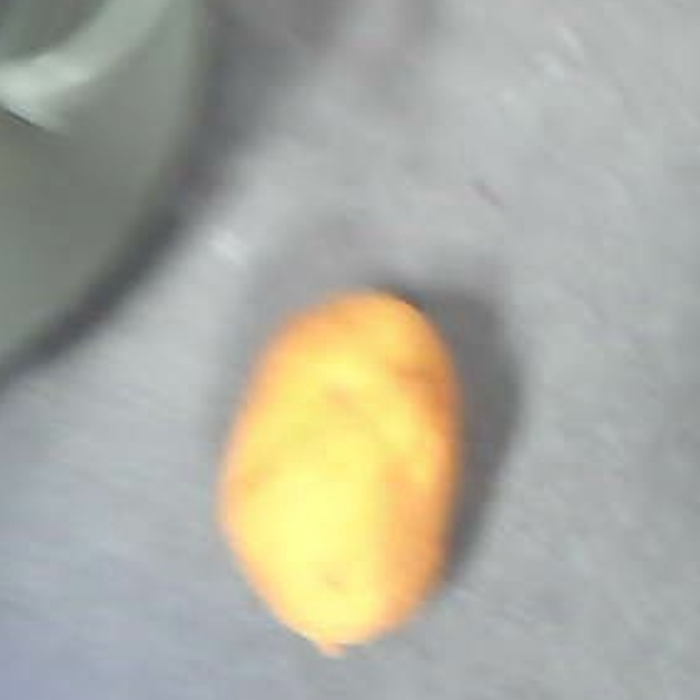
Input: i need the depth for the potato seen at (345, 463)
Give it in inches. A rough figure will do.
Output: It's 11 in away.
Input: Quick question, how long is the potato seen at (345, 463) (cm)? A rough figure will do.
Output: 9 cm or so.
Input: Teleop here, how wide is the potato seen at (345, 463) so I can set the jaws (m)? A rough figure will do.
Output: roughly 0.07 m
